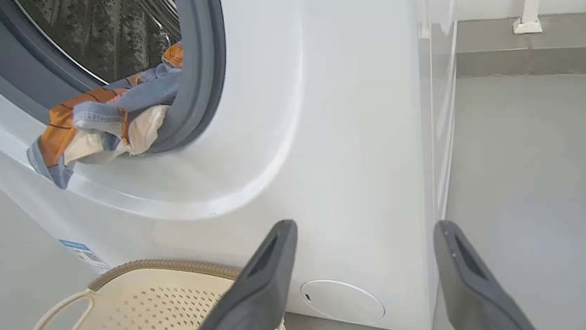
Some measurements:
[INFO] closer to viewer point x=140, y=236 vs point x=61, y=121: Point x=61, y=121.
[INFO] closest between point x=411, y=328 and point x=559, y=86: Point x=411, y=328.
[INFO] farther from viewpoint point x=159, y=316 vs point x=160, y=163: Point x=159, y=316.
[INFO] camera-to-point x=229, y=229 distance: 38.8 cm.
[INFO] point x=61, y=121 to point x=159, y=316 straight line: 31.0 cm.
